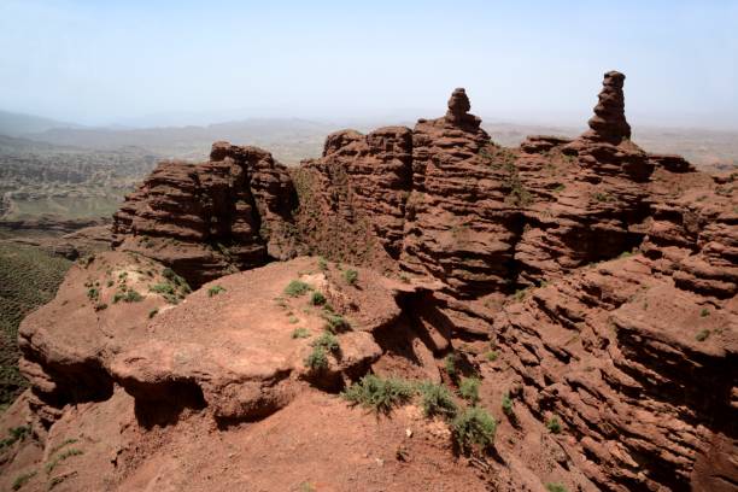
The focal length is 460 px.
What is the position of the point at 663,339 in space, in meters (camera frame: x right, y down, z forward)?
(13.78, 4.37, 21.28)

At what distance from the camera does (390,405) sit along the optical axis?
1288cm

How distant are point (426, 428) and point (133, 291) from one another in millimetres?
29752

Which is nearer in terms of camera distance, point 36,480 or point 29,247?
point 36,480

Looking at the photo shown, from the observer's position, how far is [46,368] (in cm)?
3056

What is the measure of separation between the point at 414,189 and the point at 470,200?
329 inches

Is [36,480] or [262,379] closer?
[262,379]

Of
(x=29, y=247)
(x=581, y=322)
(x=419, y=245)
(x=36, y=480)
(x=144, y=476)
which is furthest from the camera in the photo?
(x=29, y=247)

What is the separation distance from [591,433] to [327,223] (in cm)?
3819

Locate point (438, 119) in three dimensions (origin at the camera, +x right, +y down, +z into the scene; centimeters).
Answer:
(744, -1352, 4888)

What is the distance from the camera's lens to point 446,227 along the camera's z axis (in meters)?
43.2

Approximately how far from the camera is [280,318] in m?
16.7

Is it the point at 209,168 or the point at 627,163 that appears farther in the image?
the point at 209,168

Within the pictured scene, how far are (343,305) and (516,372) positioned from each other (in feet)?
62.7

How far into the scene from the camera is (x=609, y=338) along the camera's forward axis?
85.3ft

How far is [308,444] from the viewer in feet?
39.3

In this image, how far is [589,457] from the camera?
24.5m

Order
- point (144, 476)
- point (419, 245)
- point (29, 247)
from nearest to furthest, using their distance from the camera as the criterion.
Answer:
point (144, 476), point (419, 245), point (29, 247)

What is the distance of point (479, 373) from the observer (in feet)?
106

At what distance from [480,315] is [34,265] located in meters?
59.2

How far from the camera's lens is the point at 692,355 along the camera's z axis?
20.3m

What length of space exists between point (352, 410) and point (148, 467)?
21.2 feet

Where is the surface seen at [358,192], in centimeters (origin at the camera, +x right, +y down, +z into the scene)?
(-122, -638, 5416)
